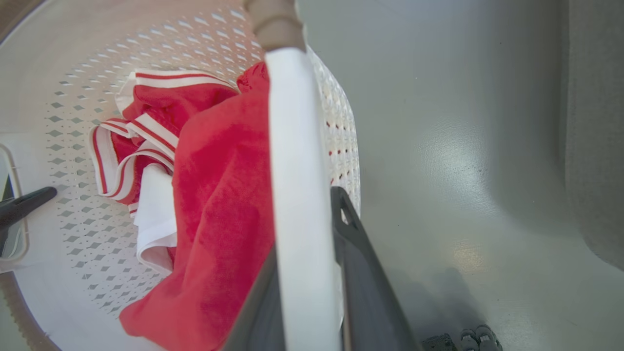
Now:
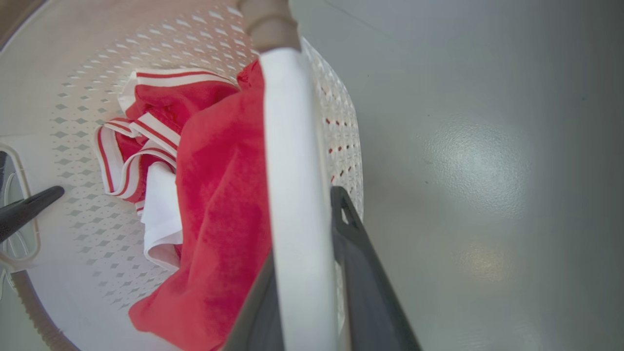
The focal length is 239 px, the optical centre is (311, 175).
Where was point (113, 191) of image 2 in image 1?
[106, 192]
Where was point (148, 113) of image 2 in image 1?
[146, 114]
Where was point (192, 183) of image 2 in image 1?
[189, 184]
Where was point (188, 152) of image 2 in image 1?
[186, 153]
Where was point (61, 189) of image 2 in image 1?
[54, 190]
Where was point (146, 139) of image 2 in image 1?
[143, 140]
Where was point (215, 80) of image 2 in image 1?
[214, 82]
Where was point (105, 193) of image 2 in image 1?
[97, 194]
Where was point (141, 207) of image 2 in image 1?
[135, 209]
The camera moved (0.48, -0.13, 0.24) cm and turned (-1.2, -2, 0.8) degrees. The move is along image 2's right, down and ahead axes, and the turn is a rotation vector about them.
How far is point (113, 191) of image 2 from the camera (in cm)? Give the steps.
In image 1: (106, 192)
Lens distortion: small
Corrected for the turn = (106, 192) rotated by (1.2, 2, -0.8) degrees = (121, 189)
Disparity in x = 121 − 113 = 8 px, too small to triangulate
Depth ≈ 22.2 cm
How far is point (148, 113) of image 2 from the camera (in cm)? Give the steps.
In image 1: (146, 114)
Lens distortion: small
Corrected for the turn = (146, 114) rotated by (1.2, 2, -0.8) degrees = (156, 112)
Disparity in x = 156 − 148 = 8 px, too small to triangulate
Depth ≈ 19.0 cm
